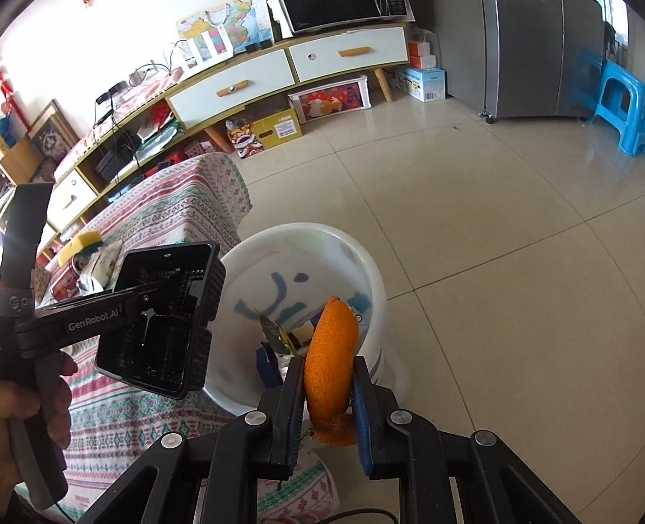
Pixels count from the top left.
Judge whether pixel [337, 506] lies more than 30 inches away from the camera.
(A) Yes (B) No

B

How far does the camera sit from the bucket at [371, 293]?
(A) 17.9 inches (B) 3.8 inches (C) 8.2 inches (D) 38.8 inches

C

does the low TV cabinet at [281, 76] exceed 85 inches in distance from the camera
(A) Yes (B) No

B

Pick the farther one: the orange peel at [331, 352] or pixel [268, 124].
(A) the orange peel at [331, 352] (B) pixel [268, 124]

B

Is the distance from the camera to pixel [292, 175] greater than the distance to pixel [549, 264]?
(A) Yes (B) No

A

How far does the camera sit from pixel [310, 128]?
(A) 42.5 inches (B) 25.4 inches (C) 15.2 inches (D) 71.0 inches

A

